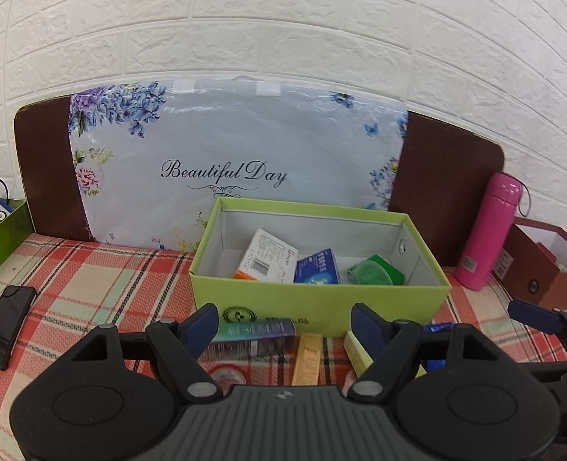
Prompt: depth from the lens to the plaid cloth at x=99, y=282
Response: 33.4cm.

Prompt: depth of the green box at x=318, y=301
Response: 26.9cm.

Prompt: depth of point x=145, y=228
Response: 40.7cm.

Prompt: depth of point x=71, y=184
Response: 35.8cm.

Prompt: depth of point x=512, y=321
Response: 32.9cm.

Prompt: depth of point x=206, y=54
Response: 30.3cm.

